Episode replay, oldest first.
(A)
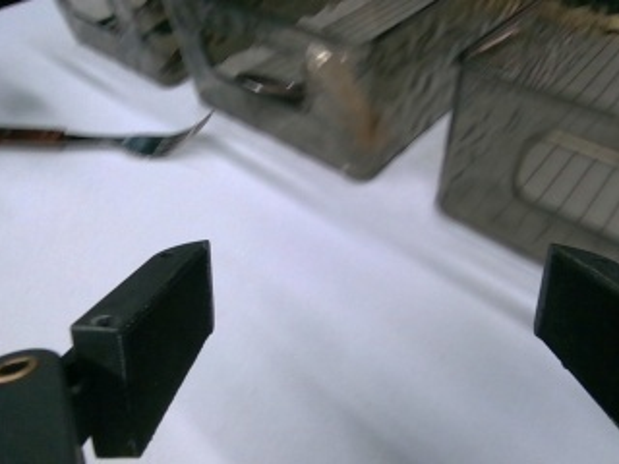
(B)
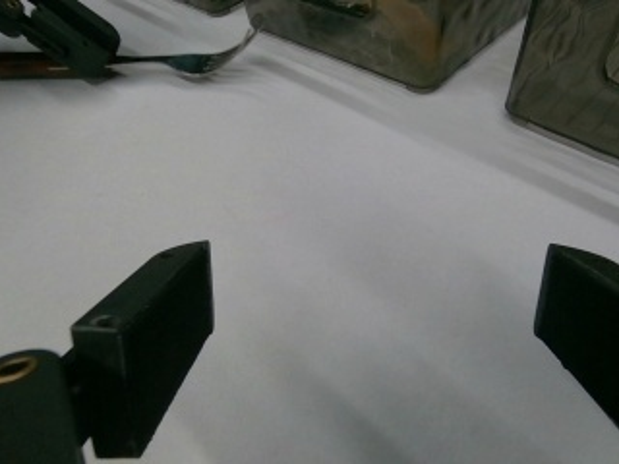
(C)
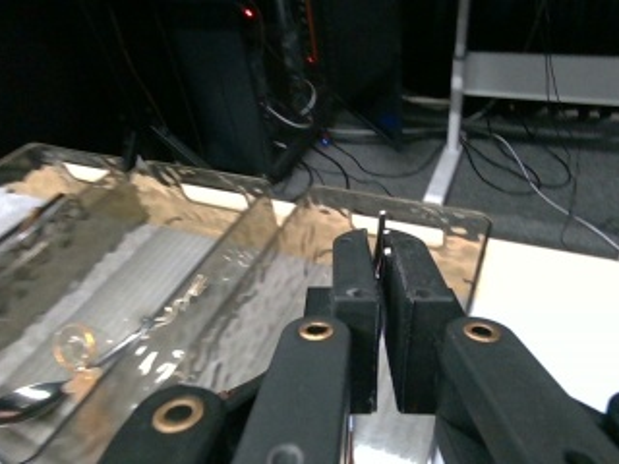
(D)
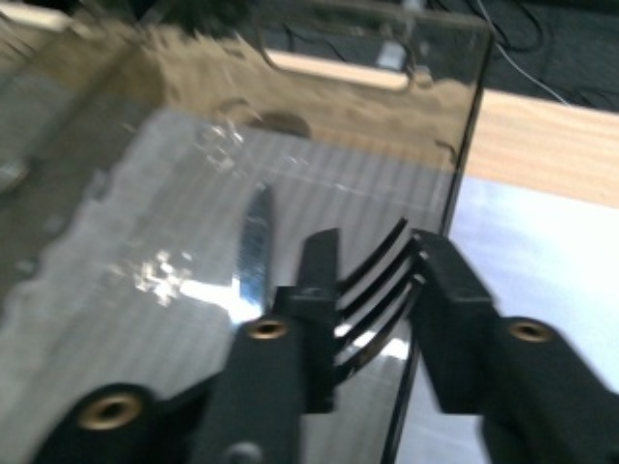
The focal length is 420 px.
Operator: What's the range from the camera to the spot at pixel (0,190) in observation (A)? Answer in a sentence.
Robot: Looking through the camera, the spot at pixel (0,190) in observation (A) is about 10.1 inches away.
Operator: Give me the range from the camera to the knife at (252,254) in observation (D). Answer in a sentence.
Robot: The range from the camera to the knife at (252,254) in observation (D) is 8.4 inches.
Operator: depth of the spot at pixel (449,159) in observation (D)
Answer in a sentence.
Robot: By my estimate, the spot at pixel (449,159) in observation (D) is 9.1 inches from the camera.
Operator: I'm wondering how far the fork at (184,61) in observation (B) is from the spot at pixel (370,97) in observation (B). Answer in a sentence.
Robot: A straight line from the spot at pixel (370,97) in observation (B) to the fork at (184,61) in observation (B) would be 4.8 inches long.
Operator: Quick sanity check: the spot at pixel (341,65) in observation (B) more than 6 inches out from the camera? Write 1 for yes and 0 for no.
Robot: 1
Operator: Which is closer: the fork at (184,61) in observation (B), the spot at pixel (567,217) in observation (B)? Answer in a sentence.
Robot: Of the fork at (184,61) in observation (B) and the spot at pixel (567,217) in observation (B), the one in front from the camera's view is the spot at pixel (567,217) in observation (B).
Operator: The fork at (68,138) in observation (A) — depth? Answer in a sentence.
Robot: Measured from the camera, the fork at (68,138) in observation (A) is 10.9 inches away.
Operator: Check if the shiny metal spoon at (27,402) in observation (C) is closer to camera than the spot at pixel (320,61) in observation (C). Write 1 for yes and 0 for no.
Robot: 1
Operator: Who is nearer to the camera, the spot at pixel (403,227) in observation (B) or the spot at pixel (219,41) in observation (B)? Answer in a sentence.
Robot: Between the spot at pixel (403,227) in observation (B) and the spot at pixel (219,41) in observation (B), the one more in the foreground is the spot at pixel (403,227) in observation (B).
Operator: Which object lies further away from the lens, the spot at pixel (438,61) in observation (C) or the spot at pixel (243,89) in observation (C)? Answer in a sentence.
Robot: Out of the spot at pixel (438,61) in observation (C) and the spot at pixel (243,89) in observation (C), the one further from the camera is the spot at pixel (438,61) in observation (C).
